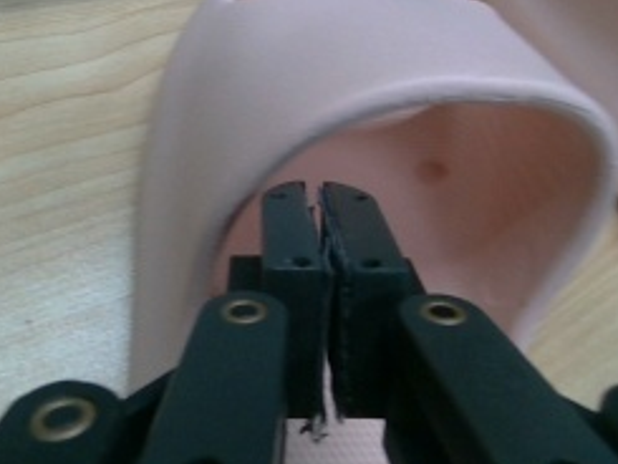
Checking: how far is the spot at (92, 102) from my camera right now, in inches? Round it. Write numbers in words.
Seven inches.

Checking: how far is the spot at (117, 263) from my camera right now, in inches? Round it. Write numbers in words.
Six inches.

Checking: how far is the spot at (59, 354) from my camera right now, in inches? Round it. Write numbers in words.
Five inches.

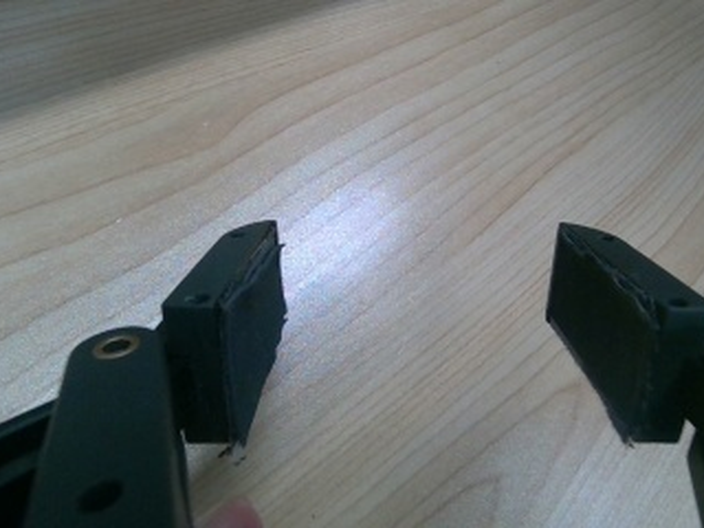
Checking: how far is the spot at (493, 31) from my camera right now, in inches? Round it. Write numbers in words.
Eight inches.

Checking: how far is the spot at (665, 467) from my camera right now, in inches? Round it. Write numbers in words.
Five inches.

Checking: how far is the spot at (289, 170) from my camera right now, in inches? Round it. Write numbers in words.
Six inches.

